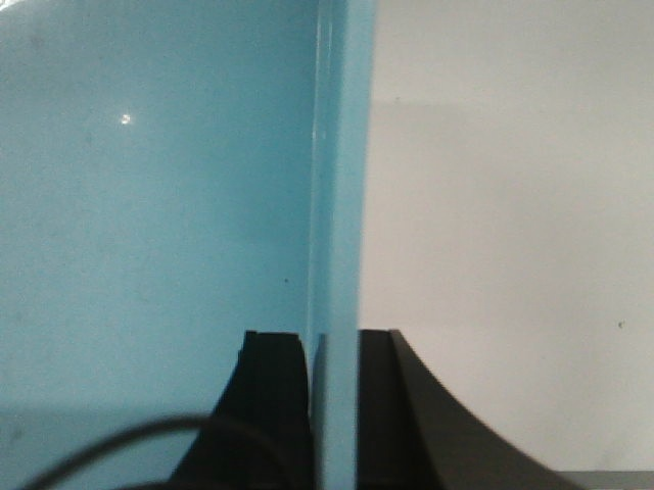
Operator: I'm wondering how far the blue box near (152, 203) is from the spot at pixel (546, 131).
[a] 36 cm
[b] 12 cm
[c] 20 cm
Robot: c
Operator: I'm wondering how far the spot at pixel (503, 200) is from the spot at pixel (312, 186).
[a] 19 cm
[b] 13 cm
Robot: b
Operator: I'm wondering how far the spot at pixel (180, 278) is from the spot at pixel (498, 235).
[a] 12 cm
[b] 8 cm
[c] 17 cm
Robot: c
Operator: I'm wondering how far the spot at pixel (606, 158) is from the spot at pixel (152, 92).
[a] 23 cm
[b] 12 cm
Robot: a
Operator: Which has the larger depth value, the spot at pixel (180, 278) or the spot at pixel (546, 131)?
[a] the spot at pixel (180, 278)
[b] the spot at pixel (546, 131)
Robot: b
